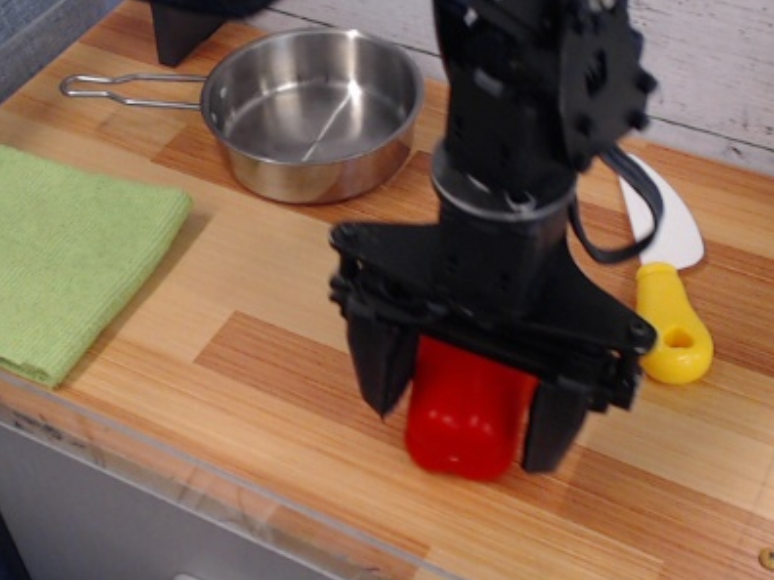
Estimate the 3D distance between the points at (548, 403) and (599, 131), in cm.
9.2
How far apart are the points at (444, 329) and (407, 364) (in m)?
0.04
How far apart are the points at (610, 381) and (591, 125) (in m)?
0.09
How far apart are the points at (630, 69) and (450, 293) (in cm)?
8.8
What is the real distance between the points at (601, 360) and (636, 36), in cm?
9.6
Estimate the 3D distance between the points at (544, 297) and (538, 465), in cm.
6.1
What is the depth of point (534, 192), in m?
0.31
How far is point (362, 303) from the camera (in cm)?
36.5
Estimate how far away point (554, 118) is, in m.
0.30
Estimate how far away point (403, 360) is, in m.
0.40
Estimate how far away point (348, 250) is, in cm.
36.1
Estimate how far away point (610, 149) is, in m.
0.31
